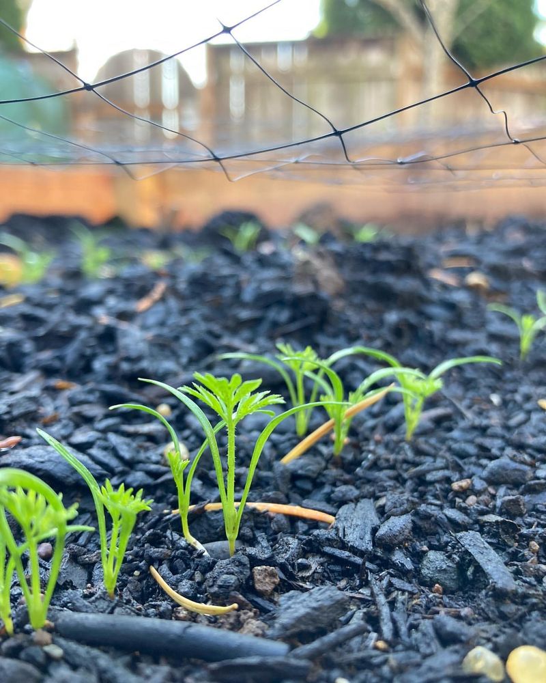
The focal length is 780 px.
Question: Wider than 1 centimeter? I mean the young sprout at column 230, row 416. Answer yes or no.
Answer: yes

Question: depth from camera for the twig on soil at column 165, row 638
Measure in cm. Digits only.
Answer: 13.0

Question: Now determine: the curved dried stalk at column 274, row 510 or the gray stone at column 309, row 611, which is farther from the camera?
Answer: curved dried stalk

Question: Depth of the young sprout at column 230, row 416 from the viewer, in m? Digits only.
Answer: 0.145

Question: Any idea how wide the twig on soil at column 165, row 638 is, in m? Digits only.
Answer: 0.006

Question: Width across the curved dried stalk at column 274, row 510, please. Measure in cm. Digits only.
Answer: 0.2

